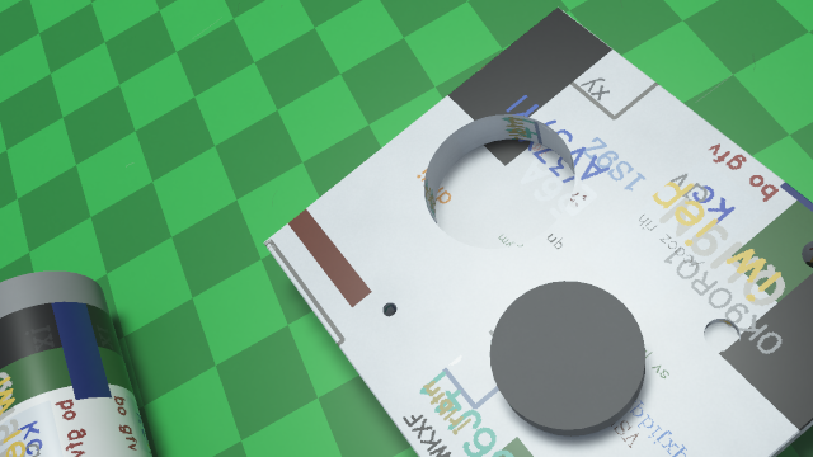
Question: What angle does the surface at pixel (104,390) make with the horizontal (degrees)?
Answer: 69

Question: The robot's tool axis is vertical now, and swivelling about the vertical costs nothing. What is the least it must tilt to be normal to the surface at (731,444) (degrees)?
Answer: 0

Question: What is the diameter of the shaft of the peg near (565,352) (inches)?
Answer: 2

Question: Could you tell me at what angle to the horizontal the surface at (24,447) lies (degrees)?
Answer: 3

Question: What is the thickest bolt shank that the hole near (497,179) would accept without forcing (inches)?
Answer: 2

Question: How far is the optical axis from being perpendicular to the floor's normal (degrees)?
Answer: 60

